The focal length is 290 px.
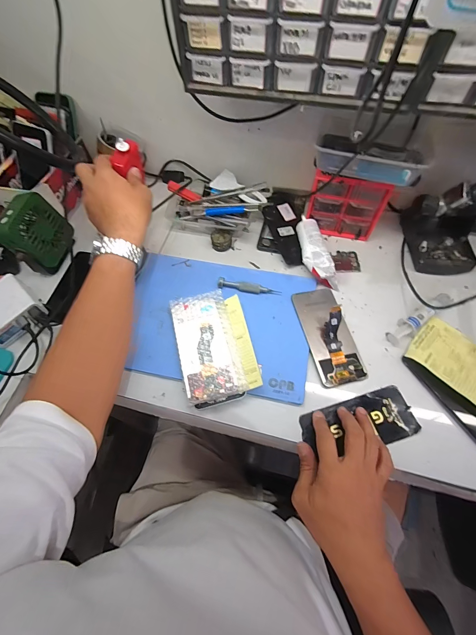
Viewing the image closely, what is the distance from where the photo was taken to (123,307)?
14.92 inches

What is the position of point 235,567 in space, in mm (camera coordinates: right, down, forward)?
(-3, 244, 285)

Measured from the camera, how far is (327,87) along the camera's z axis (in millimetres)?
358

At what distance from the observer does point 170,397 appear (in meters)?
0.42

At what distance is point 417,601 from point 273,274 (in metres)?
0.52

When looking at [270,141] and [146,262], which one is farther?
[270,141]

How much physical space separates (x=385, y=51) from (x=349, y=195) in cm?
20.2

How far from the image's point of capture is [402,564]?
2.964 ft

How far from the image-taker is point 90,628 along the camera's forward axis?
179 mm

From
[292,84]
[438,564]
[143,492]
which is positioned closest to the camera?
[292,84]

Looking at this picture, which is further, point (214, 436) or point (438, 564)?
point (438, 564)

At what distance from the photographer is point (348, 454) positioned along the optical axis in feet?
1.12

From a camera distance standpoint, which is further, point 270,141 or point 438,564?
point 438,564

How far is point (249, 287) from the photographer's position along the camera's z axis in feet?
1.61

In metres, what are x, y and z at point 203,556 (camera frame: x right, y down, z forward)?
(-0.034, 0.234, 0.286)

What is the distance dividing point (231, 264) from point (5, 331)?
378 millimetres

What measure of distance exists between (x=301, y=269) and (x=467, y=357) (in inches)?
11.31

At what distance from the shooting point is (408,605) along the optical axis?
291mm

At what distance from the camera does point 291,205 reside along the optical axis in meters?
0.58

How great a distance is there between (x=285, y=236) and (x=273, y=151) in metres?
0.21

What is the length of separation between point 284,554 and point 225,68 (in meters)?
0.59

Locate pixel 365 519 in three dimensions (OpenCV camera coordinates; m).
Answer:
(0.135, 0.214, 0.309)

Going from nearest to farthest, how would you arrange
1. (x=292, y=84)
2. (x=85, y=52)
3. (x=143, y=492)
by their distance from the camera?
1. (x=292, y=84)
2. (x=143, y=492)
3. (x=85, y=52)
